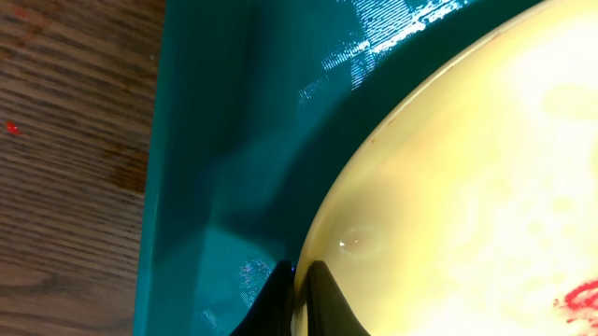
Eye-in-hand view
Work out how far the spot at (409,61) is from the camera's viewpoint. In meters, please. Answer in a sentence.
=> Looking through the camera, the spot at (409,61) is about 0.08 m away.
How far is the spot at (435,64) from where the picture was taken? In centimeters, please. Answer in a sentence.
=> The distance between the lens and the spot at (435,64) is 8 cm.
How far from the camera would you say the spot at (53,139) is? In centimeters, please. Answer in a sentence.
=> The estimated depth of the spot at (53,139) from the camera is 9 cm.
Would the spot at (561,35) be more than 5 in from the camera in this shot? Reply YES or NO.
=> NO
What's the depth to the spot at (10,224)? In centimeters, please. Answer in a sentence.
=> Looking through the camera, the spot at (10,224) is about 10 cm away.
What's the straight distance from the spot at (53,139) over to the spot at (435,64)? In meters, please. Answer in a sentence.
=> The distance separating the spot at (53,139) and the spot at (435,64) is roughly 0.11 m.
